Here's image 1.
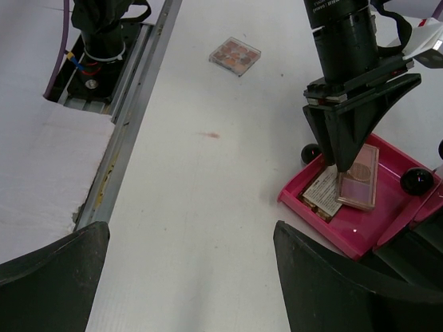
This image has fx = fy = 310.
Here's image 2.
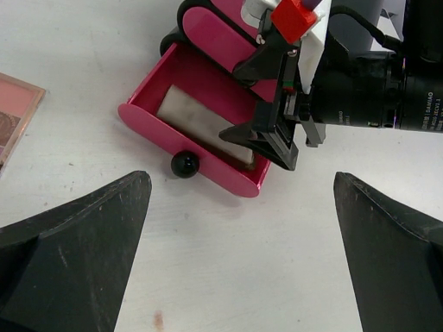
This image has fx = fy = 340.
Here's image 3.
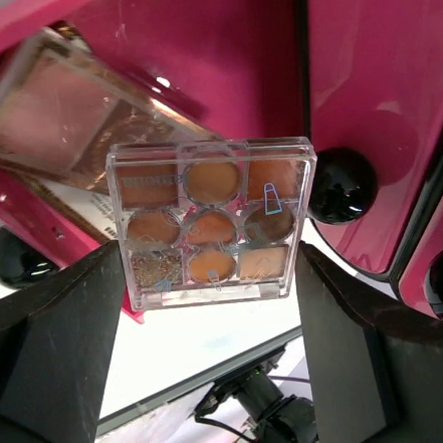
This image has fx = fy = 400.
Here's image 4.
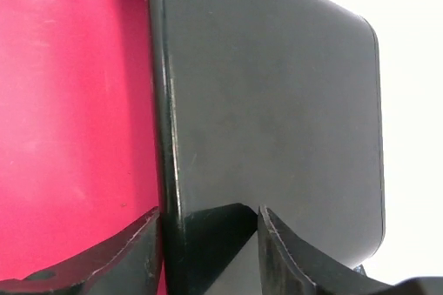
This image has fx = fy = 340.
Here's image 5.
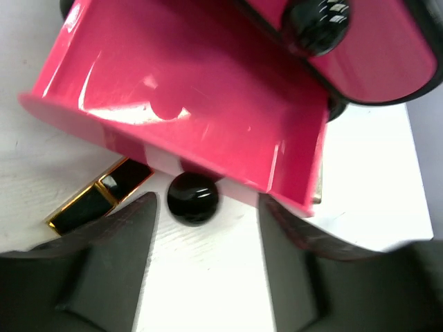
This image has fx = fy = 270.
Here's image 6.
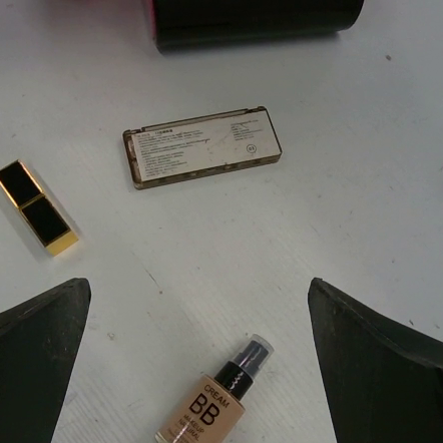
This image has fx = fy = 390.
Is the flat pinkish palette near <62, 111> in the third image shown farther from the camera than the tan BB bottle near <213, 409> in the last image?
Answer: no
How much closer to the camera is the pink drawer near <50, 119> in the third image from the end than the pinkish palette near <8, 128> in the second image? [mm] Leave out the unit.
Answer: 147
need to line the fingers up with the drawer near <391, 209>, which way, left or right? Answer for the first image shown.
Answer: right
